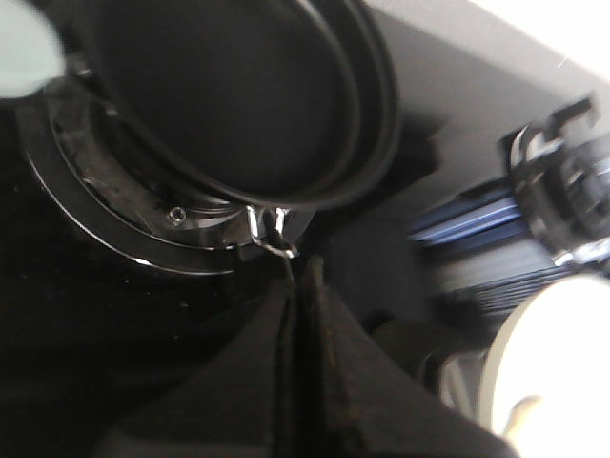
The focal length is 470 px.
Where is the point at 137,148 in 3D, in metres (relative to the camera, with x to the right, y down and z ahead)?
(-0.065, -0.023, 0.181)

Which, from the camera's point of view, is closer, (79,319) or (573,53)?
(79,319)

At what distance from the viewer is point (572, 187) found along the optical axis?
472mm

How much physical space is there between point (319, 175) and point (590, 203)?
1.195ft

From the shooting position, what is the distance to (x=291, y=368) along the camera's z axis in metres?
0.088

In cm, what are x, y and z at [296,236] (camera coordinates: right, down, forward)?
(-0.6, 1.8, 29.1)

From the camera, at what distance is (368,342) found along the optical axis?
0.090 meters

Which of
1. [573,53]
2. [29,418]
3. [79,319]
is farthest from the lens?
[573,53]

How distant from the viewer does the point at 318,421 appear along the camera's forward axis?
78mm

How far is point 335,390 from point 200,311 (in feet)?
0.606

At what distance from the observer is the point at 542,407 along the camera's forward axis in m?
0.276

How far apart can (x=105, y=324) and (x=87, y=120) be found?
102mm

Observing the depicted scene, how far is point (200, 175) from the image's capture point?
0.177 meters

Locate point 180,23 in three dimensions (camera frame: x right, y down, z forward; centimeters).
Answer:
(-6.1, -9.0, 23.0)

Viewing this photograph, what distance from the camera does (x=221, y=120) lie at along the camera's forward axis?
0.217 metres

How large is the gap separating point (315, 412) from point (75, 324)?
17.1 cm

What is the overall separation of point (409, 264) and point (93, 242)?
0.704 ft

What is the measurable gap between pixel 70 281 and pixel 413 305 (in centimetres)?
21.9

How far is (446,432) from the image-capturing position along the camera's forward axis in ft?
0.192

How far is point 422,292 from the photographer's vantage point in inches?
13.38

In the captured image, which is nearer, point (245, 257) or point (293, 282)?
point (293, 282)

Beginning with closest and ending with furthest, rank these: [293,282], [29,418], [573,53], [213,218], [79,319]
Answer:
[293,282], [29,418], [79,319], [213,218], [573,53]

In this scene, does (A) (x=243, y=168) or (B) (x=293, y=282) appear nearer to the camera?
(B) (x=293, y=282)
